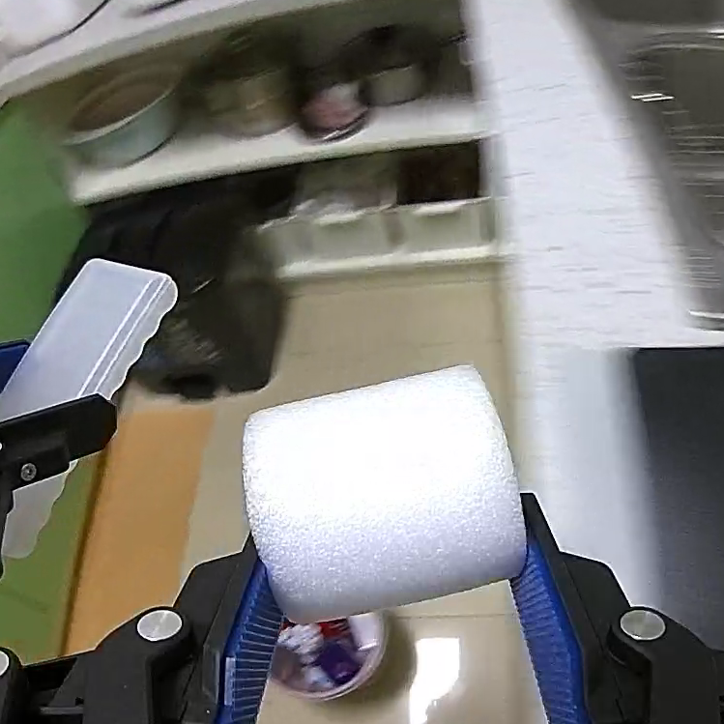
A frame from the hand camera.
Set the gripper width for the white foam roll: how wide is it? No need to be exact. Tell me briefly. Roughly 2 inches.
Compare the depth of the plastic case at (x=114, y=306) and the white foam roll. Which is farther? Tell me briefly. The plastic case, by depth.
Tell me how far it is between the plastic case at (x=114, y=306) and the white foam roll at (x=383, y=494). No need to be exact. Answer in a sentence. I'd say 5 inches.
